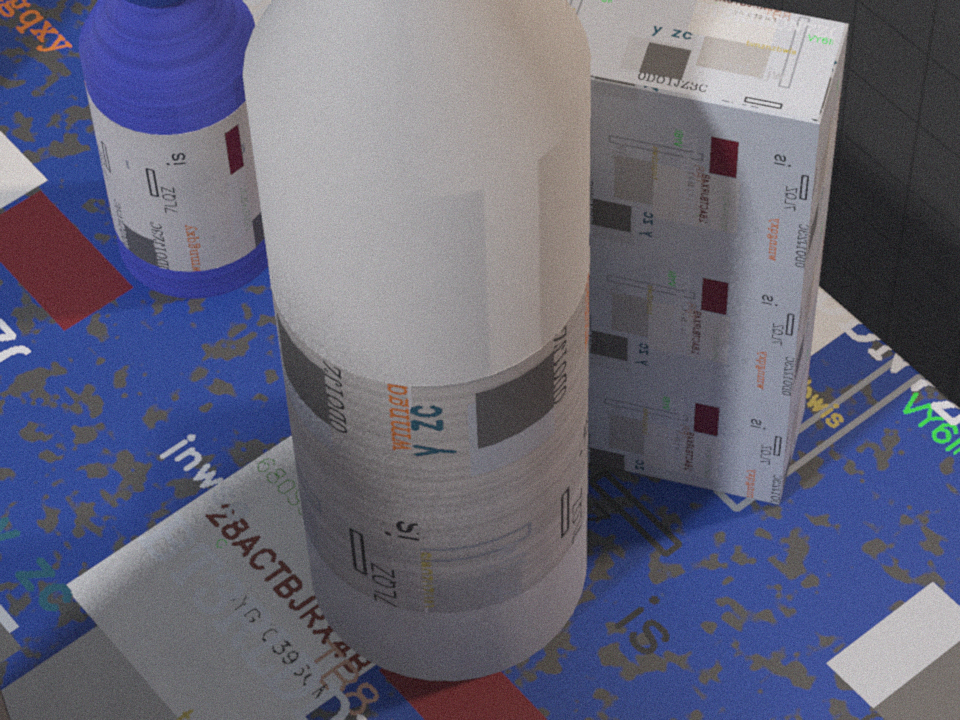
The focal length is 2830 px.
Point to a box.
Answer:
(706, 234)

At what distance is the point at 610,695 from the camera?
871 mm

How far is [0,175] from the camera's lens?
1003 mm

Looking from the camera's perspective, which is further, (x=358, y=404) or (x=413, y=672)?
(x=413, y=672)

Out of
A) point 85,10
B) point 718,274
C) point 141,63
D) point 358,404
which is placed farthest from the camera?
point 85,10

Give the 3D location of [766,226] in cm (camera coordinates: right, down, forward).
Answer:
(8.1, -3.8, 80.3)

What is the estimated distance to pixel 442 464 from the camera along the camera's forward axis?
781 millimetres

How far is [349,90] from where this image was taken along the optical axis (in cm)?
68.1

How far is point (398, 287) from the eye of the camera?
718 millimetres

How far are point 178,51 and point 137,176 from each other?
2.20 inches

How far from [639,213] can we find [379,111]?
0.152 meters

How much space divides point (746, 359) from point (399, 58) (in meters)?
0.218

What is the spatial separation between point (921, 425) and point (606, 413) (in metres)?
0.109

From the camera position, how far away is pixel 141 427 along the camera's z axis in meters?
0.936

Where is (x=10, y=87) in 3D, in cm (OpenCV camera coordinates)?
(-17.0, -9.9, 102.8)

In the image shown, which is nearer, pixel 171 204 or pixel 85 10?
pixel 171 204

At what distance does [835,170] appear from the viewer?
1.398m

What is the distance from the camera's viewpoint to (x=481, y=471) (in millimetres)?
787
